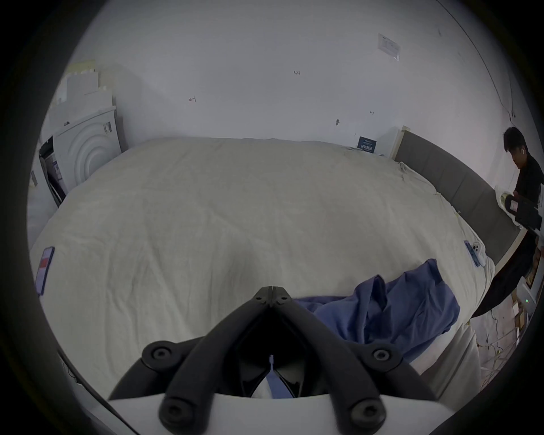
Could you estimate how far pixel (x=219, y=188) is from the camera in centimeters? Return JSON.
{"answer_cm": 42.6}
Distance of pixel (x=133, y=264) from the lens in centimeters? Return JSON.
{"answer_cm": 22.0}
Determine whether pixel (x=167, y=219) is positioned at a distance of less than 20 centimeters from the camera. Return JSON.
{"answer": false}
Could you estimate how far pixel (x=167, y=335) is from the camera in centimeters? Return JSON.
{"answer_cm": 15.3}
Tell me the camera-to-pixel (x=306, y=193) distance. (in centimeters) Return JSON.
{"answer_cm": 45.6}
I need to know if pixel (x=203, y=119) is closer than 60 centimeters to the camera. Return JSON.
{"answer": false}
